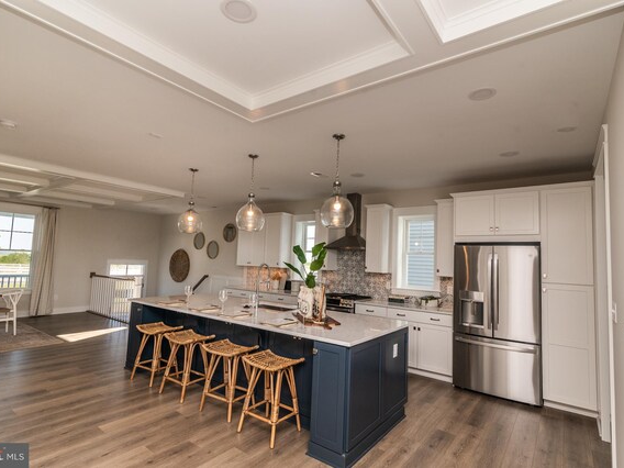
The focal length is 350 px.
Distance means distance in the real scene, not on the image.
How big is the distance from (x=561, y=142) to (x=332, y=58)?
8.62 ft

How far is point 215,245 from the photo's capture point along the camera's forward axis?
28.7ft

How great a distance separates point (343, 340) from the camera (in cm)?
266

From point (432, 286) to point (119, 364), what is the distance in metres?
4.64

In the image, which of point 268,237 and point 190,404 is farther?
point 268,237

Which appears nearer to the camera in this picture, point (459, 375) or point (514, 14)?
point (514, 14)

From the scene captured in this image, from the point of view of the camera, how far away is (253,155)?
4188 mm

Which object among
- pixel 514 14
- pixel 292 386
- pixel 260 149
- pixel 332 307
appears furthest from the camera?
pixel 332 307

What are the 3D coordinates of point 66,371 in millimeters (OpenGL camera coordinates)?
(-3080, -1728, -4274)

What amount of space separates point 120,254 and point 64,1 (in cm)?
881

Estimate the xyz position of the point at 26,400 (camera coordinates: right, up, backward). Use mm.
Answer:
(-2866, -1673, -3417)

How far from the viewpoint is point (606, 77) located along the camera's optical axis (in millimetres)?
2328

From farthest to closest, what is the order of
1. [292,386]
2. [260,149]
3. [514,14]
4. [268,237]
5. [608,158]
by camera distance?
[268,237] → [260,149] → [292,386] → [608,158] → [514,14]

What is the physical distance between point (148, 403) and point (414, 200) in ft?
15.0

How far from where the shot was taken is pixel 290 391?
330 centimetres

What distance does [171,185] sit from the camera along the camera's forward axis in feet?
20.1

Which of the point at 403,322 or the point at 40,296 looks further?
the point at 40,296

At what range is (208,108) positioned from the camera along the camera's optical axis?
117 inches

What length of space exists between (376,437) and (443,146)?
2881mm

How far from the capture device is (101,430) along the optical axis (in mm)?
2914

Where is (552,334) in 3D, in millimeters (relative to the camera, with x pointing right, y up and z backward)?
(2692, -1129, -3955)

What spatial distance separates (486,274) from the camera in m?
4.32

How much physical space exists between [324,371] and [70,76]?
2918 mm
